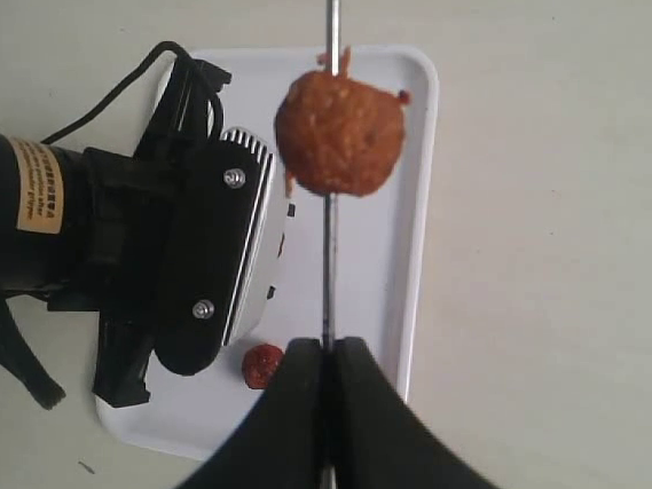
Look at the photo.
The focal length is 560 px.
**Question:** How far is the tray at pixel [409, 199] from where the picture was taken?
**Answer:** Approximately 329 mm

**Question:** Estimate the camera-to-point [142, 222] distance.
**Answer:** Approximately 192 mm

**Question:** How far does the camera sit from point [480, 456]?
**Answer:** Approximately 297 mm

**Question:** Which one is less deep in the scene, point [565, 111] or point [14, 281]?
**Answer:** Point [14, 281]

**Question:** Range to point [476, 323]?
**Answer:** Approximately 309 mm

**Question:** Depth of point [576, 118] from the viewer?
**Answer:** Approximately 312 mm

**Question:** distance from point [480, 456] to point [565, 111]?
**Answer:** Approximately 191 mm

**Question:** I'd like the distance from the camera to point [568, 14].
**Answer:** Approximately 324 mm

